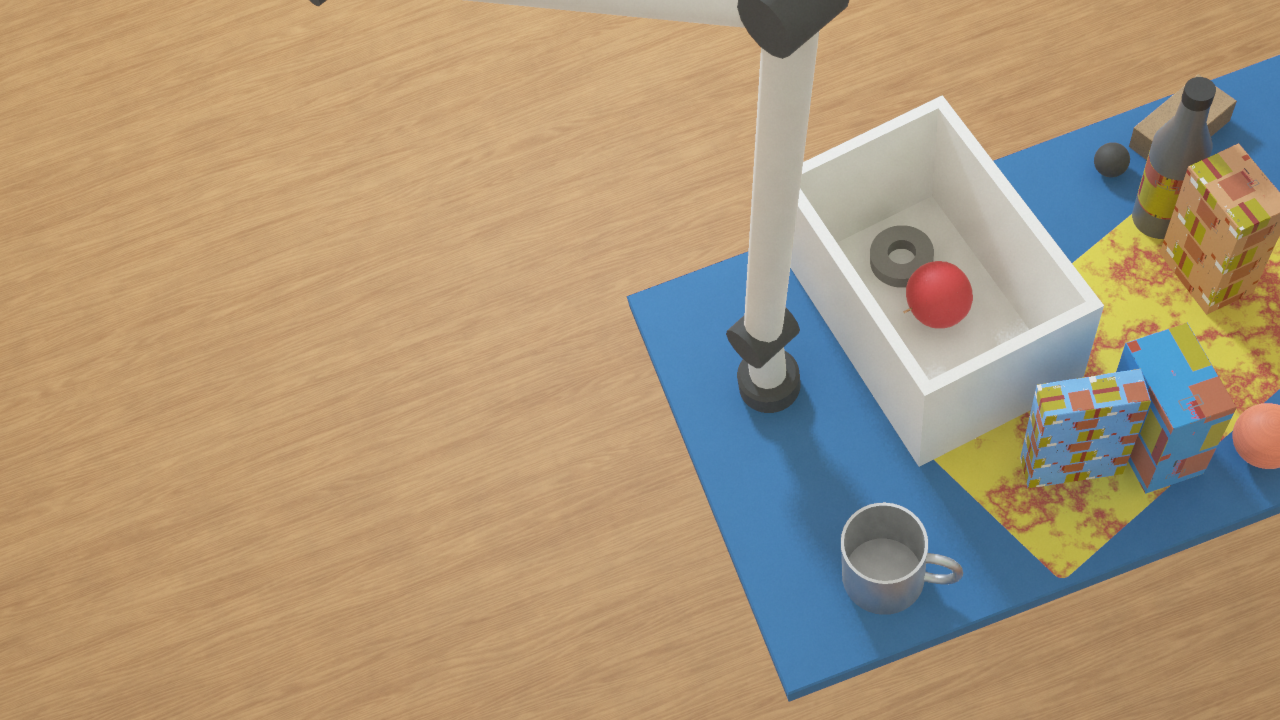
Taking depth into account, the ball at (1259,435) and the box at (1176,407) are 0.5 ft apart.
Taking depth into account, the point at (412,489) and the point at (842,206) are 3.9 ft apart.
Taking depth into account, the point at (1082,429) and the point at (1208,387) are 0.4 ft apart.
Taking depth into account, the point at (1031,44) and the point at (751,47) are 1.8 ft apart.
